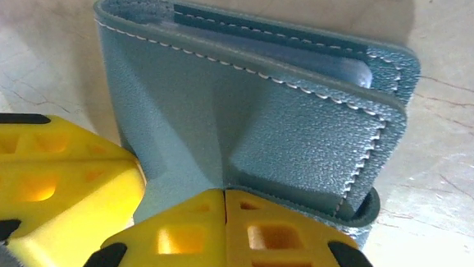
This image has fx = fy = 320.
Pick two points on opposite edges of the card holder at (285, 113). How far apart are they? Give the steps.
Actual span ≈ 7.2 cm
Edge pixels: (112, 101), (391, 152)
Span in pixels = √((391 - 112)² + (152 - 101)²) = 284 px
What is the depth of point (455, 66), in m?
0.065
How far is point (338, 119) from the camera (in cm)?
6.4
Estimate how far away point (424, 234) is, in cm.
9.2
